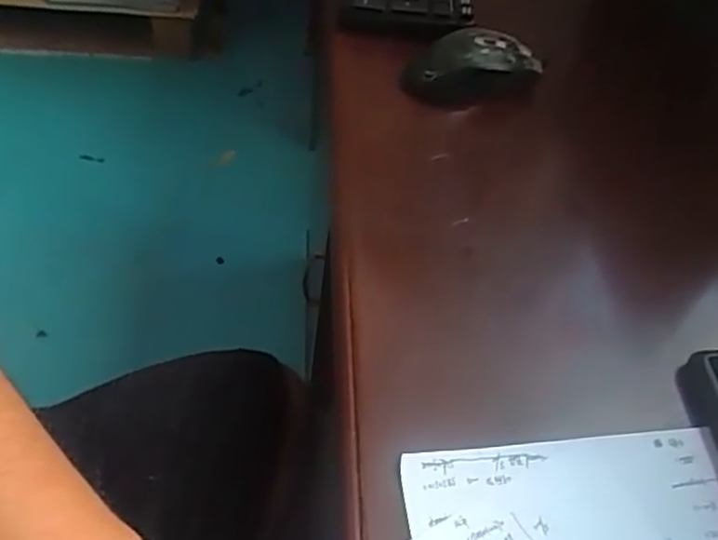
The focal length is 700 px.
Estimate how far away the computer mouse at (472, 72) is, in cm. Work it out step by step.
Endpoints: (400, 86), (532, 51)
Real span: about 11.1 cm
Span in the image = sqrt((532 - 400)^2 + (86 - 51)^2) = 137 px
Distance from the camera = focal length * real span / span in the image = 700 * 11.1 / 137 = 56.7 cm
